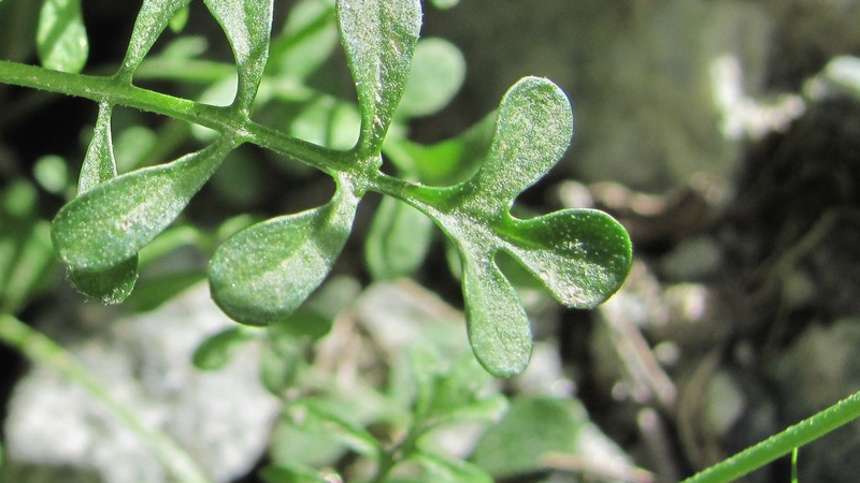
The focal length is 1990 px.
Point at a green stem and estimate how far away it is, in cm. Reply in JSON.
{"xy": [141, 429], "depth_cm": 14.6}
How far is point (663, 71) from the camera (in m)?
0.159
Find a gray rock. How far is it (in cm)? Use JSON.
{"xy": [160, 392], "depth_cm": 15.6}
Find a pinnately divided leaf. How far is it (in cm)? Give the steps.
Pixel: (533, 243)
Edge pixels: (519, 370), (530, 77)
Apparent size = √((530 - 519)² + (370 - 77)²) = 293 px
Physical size ≈ 1.5 cm
Distance = focal length · physical size / apparent size = 1990 · 1.5 / 293 = 10.2 cm
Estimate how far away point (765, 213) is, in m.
0.159
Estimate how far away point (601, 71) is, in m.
0.162
